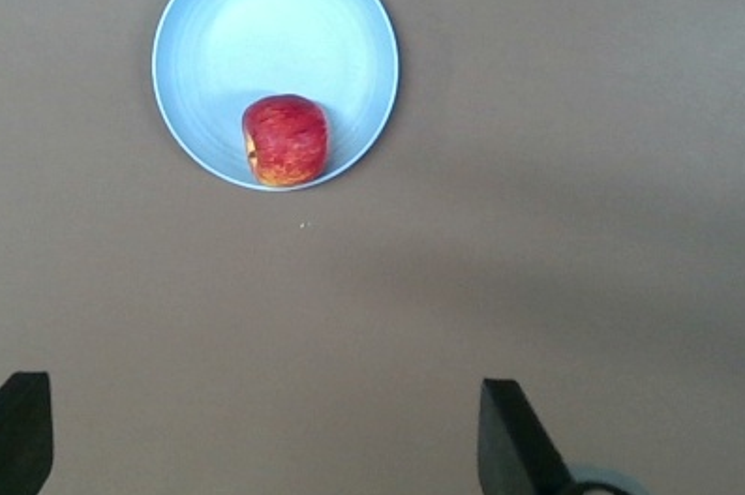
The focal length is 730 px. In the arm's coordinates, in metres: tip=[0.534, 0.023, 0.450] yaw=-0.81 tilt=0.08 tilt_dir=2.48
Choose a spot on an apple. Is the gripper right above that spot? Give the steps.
Apple: at (288, 137)
Where the gripper would land: (340, 169)
Offset right in the picture ≈ -0.037 m
Offset up in the picture ≈ 0.031 m
Picture right, in the arm's axes = (cos(yaw), sin(yaw)) = (cos(-0.81), sin(-0.81)) = (0.689, -0.724)
Picture up, in the arm's axes = (-sin(yaw), cos(yaw)) = (0.724, 0.689)
Move = offset right × picture right + offset up × picture up = -0.037 × (0.689, -0.724) + 0.031 × (0.724, 0.689) = (-0.003, 0.048) m
Goal = tip + move = (0.534, 0.023) + (-0.003, 0.048) = (0.531, 0.071) m
Distance to move = √((-0.003)² + 0.048²) = 0.048 m
Lined up (within 0.02 m)? 0.048 ≥ 0.02, so no
